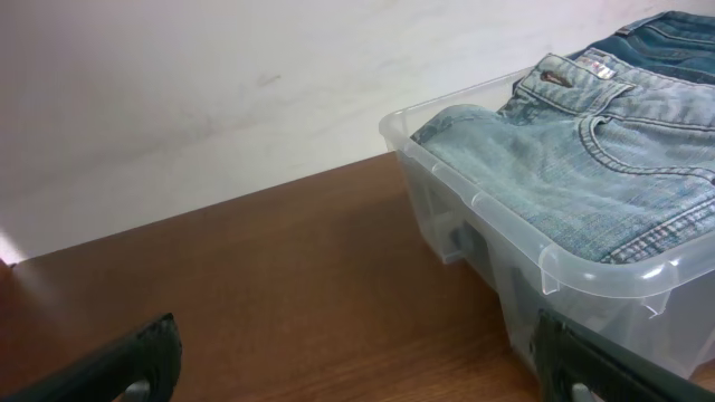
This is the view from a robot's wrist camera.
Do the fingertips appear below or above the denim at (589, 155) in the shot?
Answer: below
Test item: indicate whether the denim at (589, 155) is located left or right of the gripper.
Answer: right
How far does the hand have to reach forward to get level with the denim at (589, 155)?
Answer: 16.5 cm
